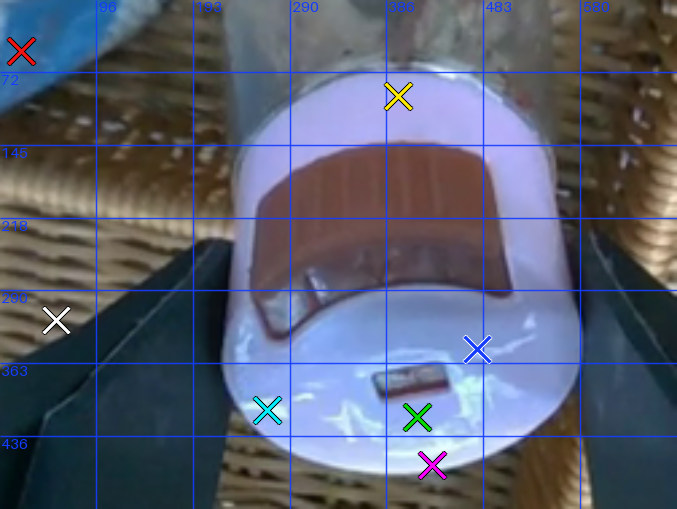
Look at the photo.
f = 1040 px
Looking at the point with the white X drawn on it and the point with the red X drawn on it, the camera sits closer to the point with the red X drawn on it.
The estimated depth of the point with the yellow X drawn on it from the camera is 13.7 cm.
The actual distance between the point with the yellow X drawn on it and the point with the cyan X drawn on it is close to 4.3 cm.
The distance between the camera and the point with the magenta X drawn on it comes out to 14.0 cm.
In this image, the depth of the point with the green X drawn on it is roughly 13.2 cm.
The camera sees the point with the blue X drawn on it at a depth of 12.3 cm.
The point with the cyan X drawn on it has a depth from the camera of 13.1 cm.
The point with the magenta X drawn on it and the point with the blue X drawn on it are 2.4 cm apart.
